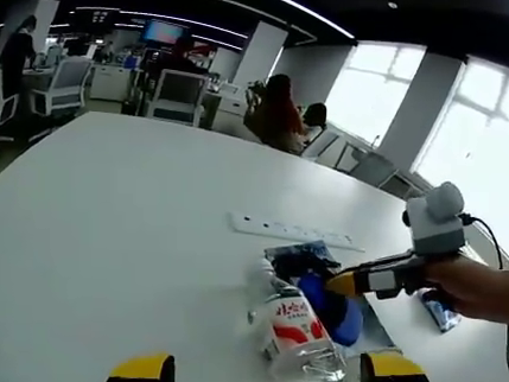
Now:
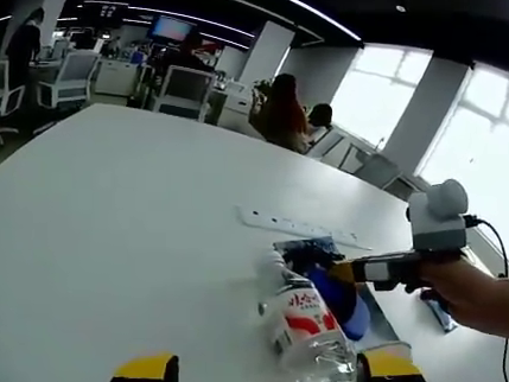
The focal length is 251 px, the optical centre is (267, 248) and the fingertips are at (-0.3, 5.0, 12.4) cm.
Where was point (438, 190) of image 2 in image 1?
[437, 193]
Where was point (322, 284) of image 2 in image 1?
[312, 290]
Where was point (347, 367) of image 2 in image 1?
[335, 375]
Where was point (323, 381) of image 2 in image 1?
out of view
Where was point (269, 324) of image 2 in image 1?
[258, 332]
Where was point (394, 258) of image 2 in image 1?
[398, 264]
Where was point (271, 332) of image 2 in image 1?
[260, 340]
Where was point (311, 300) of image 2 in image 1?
[299, 309]
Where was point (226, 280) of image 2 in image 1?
[217, 287]
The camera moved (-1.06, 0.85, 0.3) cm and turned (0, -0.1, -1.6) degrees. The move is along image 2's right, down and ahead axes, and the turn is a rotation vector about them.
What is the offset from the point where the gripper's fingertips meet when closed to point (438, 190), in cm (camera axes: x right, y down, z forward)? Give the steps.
Match in image 1: (437, 193)
Lens distortion: too large to triangulate
Depth by eye ≈ 21.1 cm
Right of the camera ≈ 17.7 cm
Down from the camera ≈ -6.0 cm
Offset = (right, down, depth) - fingertips = (17.7, -6.0, 21.1) - (-0.3, 5.0, 12.4) = (18.0, -11.0, 8.7) cm
Would the fingertips close on that exact spot? no
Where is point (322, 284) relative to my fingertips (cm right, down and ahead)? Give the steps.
Match in image 1: (312, 290)
Lens distortion: too large to triangulate
Depth by eye ≈ 30.8 cm
Right of the camera = (x - centre x) × depth / focal length = (322 - 267) × 30.8 / 251 = 6.7 cm
Down from the camera = (y - centre y) × depth / focal length = (284 - 248) × 30.8 / 251 = 4.4 cm
Offset = (right, down, depth) - fingertips = (6.7, 4.4, 30.8) - (-0.3, 5.0, 12.4) = (7.0, -0.6, 18.4) cm
Would the fingertips close on that exact spot? no
